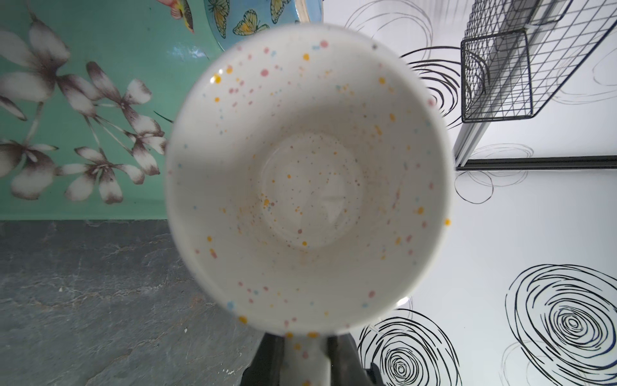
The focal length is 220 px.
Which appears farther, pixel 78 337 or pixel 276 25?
pixel 276 25

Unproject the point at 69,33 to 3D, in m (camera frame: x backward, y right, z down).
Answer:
(-0.145, -0.159, -0.103)

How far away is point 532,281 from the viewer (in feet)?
2.143

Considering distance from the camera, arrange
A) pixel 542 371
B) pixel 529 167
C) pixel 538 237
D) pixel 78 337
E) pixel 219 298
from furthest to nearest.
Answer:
pixel 529 167
pixel 538 237
pixel 542 371
pixel 78 337
pixel 219 298

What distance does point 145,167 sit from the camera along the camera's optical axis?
19.2cm

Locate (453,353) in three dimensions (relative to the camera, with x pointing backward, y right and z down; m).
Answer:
(-0.670, 0.460, 0.459)

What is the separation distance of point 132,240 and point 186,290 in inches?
3.21

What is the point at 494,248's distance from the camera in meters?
0.707

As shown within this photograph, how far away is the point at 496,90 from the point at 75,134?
68.1cm

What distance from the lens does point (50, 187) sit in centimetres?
14.0

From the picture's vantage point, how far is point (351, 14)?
407mm

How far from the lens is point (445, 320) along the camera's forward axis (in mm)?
700

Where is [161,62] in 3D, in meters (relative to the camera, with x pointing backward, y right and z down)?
(-0.202, -0.135, -0.117)

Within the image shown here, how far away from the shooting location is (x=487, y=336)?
654mm

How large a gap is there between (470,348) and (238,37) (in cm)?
93.7

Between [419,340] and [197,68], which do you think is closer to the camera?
[197,68]

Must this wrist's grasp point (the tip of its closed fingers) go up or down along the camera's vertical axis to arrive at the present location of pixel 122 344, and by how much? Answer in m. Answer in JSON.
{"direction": "down", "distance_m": 0.067}

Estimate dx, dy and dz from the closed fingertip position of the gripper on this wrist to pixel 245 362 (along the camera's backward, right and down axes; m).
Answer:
(-0.241, -0.094, 0.190)

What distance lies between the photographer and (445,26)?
1.326 feet

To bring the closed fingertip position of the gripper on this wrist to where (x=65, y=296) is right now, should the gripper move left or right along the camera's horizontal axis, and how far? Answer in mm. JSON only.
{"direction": "left", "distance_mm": 168}

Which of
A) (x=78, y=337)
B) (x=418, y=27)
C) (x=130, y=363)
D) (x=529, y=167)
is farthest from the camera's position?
(x=529, y=167)

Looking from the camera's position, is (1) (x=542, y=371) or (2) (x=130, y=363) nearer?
(2) (x=130, y=363)

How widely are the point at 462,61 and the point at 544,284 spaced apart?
69.7cm

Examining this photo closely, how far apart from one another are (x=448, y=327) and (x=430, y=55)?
73.9 cm

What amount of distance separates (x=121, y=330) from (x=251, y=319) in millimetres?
201

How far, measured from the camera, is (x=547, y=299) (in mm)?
630

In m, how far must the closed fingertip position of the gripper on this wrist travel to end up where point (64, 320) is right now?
0.181
